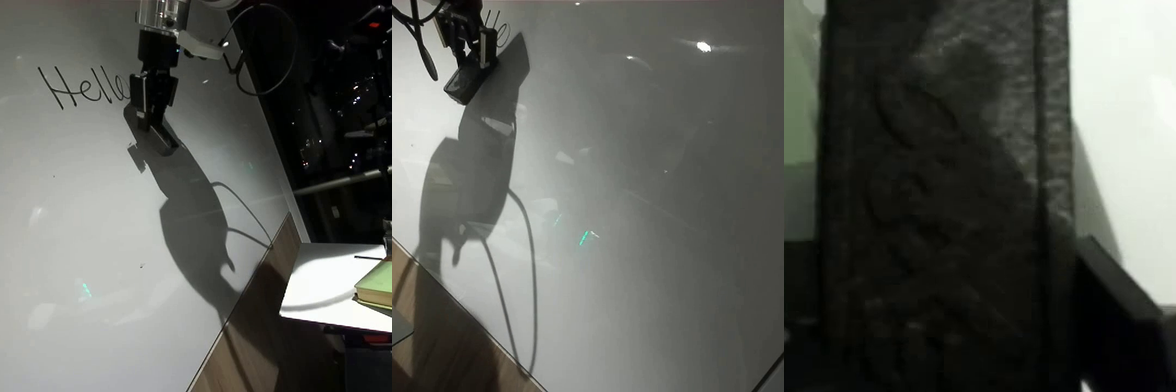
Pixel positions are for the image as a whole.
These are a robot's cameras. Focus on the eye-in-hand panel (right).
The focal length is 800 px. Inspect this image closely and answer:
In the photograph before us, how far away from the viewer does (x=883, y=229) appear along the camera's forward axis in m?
0.14

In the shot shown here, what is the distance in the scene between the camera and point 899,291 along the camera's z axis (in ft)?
0.46

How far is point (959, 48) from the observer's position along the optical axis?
6.12 inches

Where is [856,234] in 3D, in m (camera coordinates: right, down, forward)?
(-0.022, 0.007, 0.143)

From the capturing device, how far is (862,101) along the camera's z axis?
0.491 feet

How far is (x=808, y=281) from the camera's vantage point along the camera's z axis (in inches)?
5.41

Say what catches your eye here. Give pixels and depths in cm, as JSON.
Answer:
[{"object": "black block-shaped eraser", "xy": [946, 196], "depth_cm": 14.8}]

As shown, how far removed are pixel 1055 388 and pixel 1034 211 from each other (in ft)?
0.10

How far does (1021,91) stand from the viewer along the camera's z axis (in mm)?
156

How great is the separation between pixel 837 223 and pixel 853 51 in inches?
1.33

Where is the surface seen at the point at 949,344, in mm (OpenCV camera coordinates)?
(-5, 26, 141)

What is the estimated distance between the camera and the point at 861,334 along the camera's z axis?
139 mm

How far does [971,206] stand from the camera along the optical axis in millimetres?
148

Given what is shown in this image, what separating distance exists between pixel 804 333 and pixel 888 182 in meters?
0.04
